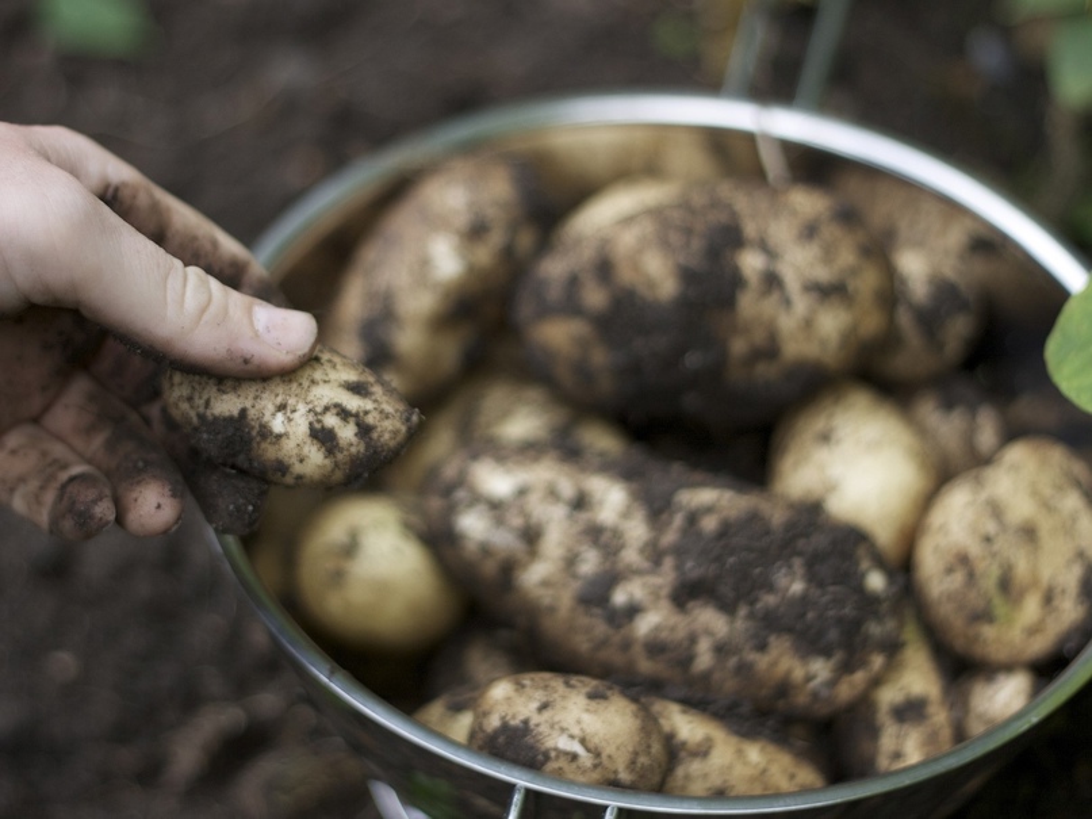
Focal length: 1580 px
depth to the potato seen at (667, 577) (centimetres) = 43.3
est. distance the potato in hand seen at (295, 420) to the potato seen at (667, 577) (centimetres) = 11.5
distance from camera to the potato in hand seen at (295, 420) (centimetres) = 38.3
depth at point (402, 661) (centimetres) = 48.7
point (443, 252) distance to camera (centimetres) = 50.3
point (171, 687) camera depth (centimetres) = 56.5
